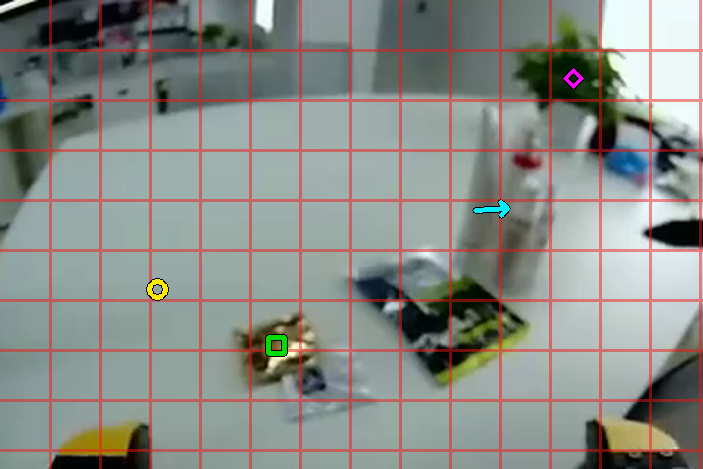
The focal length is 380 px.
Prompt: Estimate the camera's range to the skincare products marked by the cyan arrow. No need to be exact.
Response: The estimated depth of the skincare products marked by the cyan arrow from the camera is 0.35 meters.

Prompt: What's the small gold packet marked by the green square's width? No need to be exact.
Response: A grasp on the small gold packet marked by the green square requires a jaw opening of about 0.06 meters.

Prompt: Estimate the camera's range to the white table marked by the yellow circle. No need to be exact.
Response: The white table marked by the yellow circle appears at a camera distance of 0.35 meters.

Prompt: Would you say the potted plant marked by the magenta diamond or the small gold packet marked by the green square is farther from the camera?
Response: Between the potted plant marked by the magenta diamond and the small gold packet marked by the green square, the object deeper in the scene is the potted plant.

